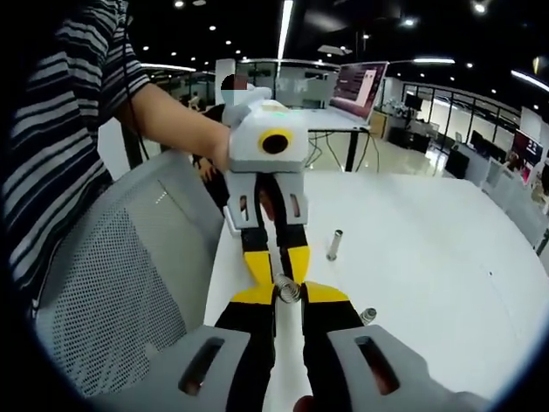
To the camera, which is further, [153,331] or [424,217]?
[424,217]

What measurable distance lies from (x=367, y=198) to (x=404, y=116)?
502.8 centimetres

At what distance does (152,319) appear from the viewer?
156 millimetres

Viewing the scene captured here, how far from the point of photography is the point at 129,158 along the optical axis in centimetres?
164.7

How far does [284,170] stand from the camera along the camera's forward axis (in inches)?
7.34

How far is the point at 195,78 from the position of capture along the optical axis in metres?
4.359

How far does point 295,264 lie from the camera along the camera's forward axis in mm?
158

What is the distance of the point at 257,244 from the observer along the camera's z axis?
15.9 cm

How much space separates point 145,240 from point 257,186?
165 millimetres

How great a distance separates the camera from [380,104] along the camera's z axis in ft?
13.517

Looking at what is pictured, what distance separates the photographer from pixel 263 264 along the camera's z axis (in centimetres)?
15.2

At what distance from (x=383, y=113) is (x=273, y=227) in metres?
5.105

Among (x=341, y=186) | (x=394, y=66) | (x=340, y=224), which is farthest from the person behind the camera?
(x=394, y=66)

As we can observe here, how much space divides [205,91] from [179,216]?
597.3cm

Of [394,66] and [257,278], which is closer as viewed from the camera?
[257,278]

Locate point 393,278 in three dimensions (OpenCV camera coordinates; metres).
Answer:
(0.192, 0.119, 0.240)

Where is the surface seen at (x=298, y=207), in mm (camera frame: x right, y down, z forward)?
(24, 1, 182)

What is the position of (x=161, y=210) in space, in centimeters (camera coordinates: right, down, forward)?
(-16.7, 0.7, 23.5)

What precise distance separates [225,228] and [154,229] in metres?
0.156

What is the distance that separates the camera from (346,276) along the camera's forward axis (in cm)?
25.6

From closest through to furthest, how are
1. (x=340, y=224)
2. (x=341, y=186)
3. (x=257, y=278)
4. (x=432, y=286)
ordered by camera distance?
(x=257, y=278) → (x=432, y=286) → (x=340, y=224) → (x=341, y=186)

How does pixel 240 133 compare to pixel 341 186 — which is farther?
pixel 341 186

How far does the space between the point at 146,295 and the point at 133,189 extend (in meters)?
0.138
